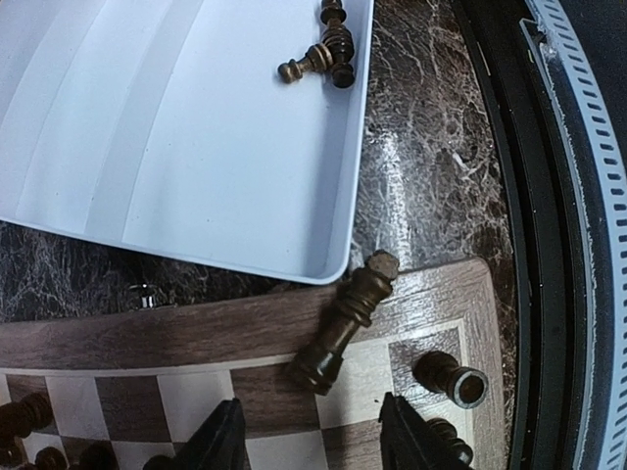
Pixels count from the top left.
(1) How far do you reckon the spot at pixel x=416, y=103 is from the spot at pixel x=75, y=69 (m)? Round it.
Solution: 0.21
(2) How far do you reckon the spot at pixel x=198, y=225 is from the spot at pixel x=181, y=46 (m)? Round it.
Solution: 0.11
(3) How far do you reckon the spot at pixel x=42, y=129 is from the spot at pixel x=88, y=308 (m)? Round it.
Solution: 0.11
(4) What's the depth to the spot at pixel x=68, y=59 (m)? Round it.
Solution: 0.16
(5) i need the depth for the spot at pixel x=416, y=103
Answer in m. Round it.
Solution: 0.16
